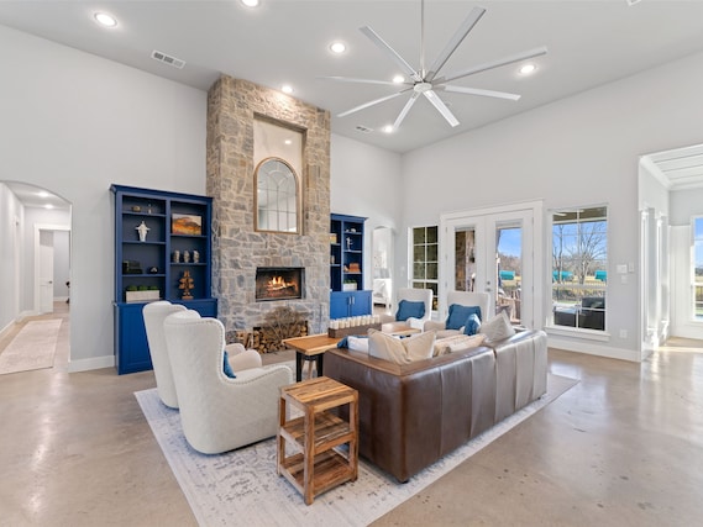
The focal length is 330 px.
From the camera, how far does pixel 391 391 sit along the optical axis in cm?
205

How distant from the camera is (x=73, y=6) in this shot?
360cm

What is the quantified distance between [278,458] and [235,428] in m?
0.46

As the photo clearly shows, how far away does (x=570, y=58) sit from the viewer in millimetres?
4406

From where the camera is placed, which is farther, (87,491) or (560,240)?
(560,240)

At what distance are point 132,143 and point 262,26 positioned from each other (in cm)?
250

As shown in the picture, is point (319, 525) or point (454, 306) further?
point (454, 306)

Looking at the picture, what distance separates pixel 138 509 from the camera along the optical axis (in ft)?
6.19

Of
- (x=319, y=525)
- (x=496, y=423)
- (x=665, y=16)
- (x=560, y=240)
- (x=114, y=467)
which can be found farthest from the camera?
(x=560, y=240)

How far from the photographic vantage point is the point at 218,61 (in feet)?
15.0

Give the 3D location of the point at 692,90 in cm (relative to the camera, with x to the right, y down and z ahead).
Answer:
(448, -227, 433)

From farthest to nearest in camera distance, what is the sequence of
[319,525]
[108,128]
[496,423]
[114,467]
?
[108,128]
[496,423]
[114,467]
[319,525]

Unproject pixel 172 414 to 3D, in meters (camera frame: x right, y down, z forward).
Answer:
(-1.65, 1.39, 3.07)

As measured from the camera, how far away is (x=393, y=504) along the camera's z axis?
1.91m

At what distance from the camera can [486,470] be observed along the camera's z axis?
2243mm

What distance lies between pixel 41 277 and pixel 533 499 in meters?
11.9

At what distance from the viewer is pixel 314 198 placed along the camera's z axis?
19.4ft

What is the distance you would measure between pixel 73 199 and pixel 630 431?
6.56 m

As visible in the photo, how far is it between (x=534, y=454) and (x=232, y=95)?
5626 mm

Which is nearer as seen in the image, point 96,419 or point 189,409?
point 189,409

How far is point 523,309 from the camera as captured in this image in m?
5.98

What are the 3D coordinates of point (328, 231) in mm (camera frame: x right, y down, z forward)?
(-429, -591, 6141)

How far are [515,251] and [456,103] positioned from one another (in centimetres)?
283
